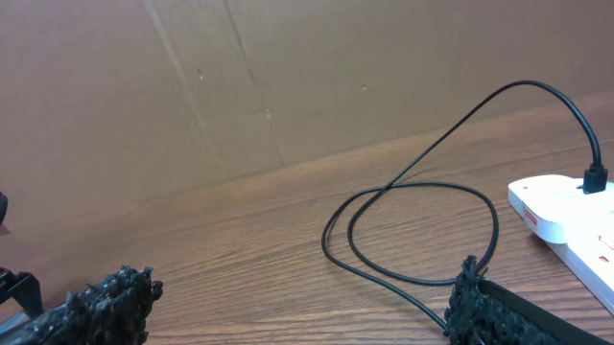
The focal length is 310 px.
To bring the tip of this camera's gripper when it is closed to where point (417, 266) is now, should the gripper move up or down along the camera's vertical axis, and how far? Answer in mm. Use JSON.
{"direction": "down", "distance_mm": 64}

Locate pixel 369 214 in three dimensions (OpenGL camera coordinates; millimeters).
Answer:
(89, -59, -424)

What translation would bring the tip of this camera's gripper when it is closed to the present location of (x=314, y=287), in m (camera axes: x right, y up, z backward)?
(0.011, -0.092, -0.245)

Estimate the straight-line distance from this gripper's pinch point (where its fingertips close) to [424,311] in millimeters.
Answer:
217

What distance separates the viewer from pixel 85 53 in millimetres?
607

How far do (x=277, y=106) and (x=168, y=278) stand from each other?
35.5cm

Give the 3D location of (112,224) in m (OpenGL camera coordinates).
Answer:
(-0.421, -0.118, -0.679)

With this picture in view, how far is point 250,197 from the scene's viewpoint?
1.897 ft

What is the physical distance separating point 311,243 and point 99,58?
0.56 meters

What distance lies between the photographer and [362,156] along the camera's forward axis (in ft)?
1.92

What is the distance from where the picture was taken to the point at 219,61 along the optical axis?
585 millimetres

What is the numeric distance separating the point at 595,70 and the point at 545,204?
16.53 inches

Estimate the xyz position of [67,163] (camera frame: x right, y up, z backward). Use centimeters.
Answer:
(-55.7, 1.8, -72.5)

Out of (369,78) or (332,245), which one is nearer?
(332,245)

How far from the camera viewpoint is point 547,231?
26.3 centimetres

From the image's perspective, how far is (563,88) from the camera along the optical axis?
537 mm

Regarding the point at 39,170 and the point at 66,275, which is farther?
the point at 39,170

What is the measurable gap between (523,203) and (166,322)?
410 millimetres

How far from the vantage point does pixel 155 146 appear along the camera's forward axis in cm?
67.8

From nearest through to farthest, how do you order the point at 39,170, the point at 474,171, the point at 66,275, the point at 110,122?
the point at 474,171
the point at 66,275
the point at 110,122
the point at 39,170

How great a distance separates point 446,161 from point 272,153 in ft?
1.10

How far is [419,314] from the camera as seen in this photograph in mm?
273

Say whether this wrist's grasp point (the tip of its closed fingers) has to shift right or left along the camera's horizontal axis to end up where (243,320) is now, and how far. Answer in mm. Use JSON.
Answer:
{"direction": "left", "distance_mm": 65}

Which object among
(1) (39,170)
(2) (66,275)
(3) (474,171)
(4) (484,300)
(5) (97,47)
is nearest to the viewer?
(4) (484,300)

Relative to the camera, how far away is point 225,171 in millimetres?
686

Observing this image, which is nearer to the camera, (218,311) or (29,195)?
(218,311)

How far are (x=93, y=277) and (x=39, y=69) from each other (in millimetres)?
448
